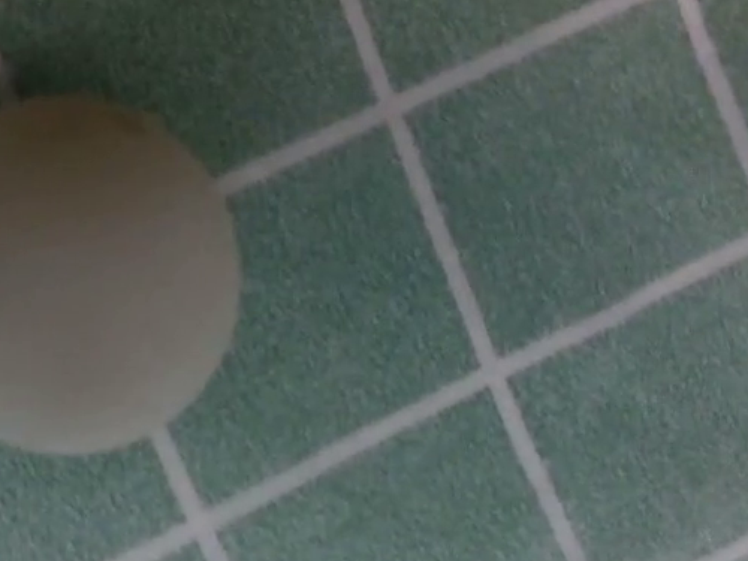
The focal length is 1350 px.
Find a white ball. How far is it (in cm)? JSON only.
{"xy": [62, 240], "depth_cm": 14.0}
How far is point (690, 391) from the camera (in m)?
0.200
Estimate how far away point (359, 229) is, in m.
0.185
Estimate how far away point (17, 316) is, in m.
0.142
